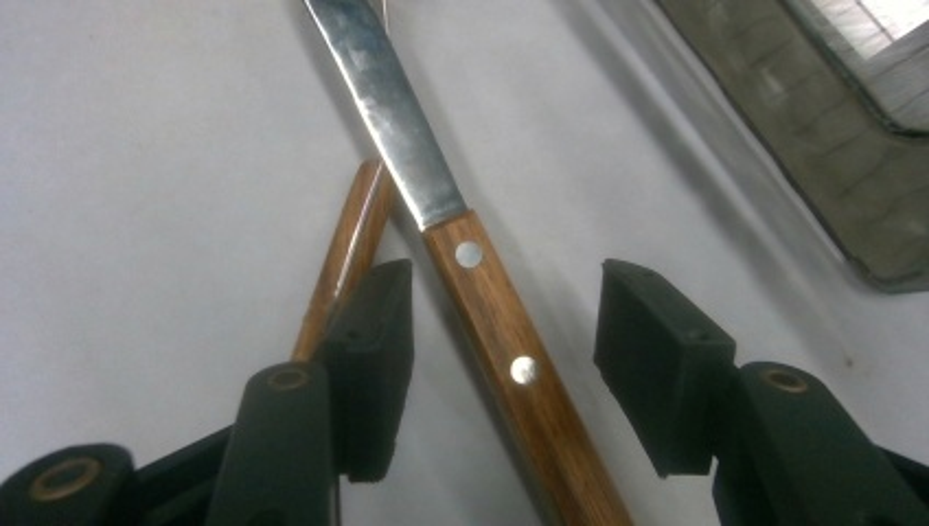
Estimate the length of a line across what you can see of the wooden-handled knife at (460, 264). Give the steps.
True size: about 1.3 cm
Opposite edges: (441, 274), (494, 248)
Size in pixels = sqrt((494 - 441)^2 + (274 - 248)^2) = 59 px
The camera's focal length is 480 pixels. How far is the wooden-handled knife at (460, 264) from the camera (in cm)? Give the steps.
Distance from the camera = focal length * true size / size in pixels = 480 * 1.3 / 59 = 10.6 cm
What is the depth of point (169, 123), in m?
0.126
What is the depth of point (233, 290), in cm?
11.8
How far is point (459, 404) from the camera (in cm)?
11.6
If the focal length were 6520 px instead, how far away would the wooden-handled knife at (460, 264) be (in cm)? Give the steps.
Distance from the camera = focal length * true size / size in pixels = 6520 * 1.3 / 59 = 143.7 cm
